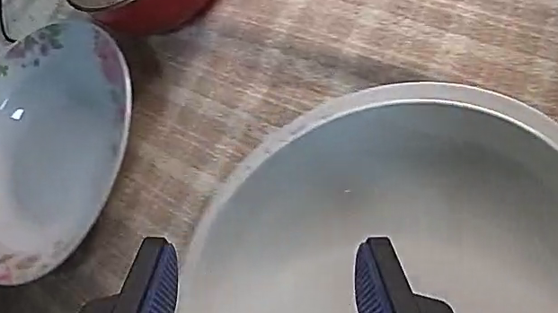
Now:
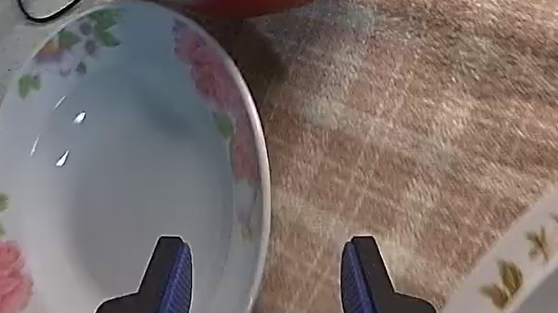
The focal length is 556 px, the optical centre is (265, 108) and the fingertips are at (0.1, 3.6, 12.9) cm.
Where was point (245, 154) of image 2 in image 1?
[121, 108]
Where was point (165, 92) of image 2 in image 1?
[85, 77]
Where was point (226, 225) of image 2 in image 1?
[108, 162]
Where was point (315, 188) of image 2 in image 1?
[166, 142]
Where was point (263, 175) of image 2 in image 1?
[125, 125]
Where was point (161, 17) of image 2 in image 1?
[88, 29]
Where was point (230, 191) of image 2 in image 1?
[112, 140]
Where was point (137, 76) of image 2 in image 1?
[69, 67]
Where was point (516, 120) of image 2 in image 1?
[289, 99]
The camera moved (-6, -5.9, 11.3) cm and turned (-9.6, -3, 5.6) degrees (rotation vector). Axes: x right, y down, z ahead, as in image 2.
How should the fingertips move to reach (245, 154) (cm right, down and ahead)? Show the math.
In image 1: (121, 108)
Lens distortion: small
With the camera's turn undone = (121, 108) rotated by (9.6, 3, -5.6) degrees = (146, 27)
Disparity in y = 27 - 154 = -127 px
Pixels from centre = 27 - 108 = -81 px
Depth = (focal length × move down - pixels from centre × move ahead) / disparity = (556 × (-5.9) - (-81) × 11.3) / (-127) = (-3280.4 - (-915.3)) / (-127) = -2365.1 / (-127) = 18.6 cm
Right of the camera = (x - centre x) × depth / focal length = (245 - 265) × 18.6 / 556 = -0.7 cm
Down from the camera = (y - centre y) × depth / focal length = (154 - 108) × 18.6 / 556 = 1.5 cm
From the fingertips = (right, down, depth) - fingertips = (-0.7, 1.5, 18.6) - (0.1, 3.6, 12.9) = (-0.8, -2.1, 5.7) cm
Between the fingers? no
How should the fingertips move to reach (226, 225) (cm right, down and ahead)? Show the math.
In image 1: (108, 162)
Lens distortion: small
With the camera's turn undone = (108, 162) rotated by (9.6, 3, -5.6) degrees = (141, 82)
Disparity in y = 82 - 225 = -143 px
Pixels from centre = 82 - 108 = -26 px
Depth = (focal length × move down - pixels from centre × move ahead) / disparity = (556 × (-5.9) - (-26) × 11.3) / (-143) = (-3280.4 - (-293.8)) / (-143) = -2986.6 / (-143) = 20.9 cm
Right of the camera = (x - centre x) × depth / focal length = (226 - 265) × 20.9 / 556 = -1.5 cm
Down from the camera = (y - centre y) × depth / focal length = (225 - 108) × 20.9 / 556 = 4.4 cm
From the fingertips = (right, down, depth) - fingertips = (-1.5, 4.4, 20.9) - (0.1, 3.6, 12.9) = (-1.6, 0.8, 8.0) cm
Between the fingers? no
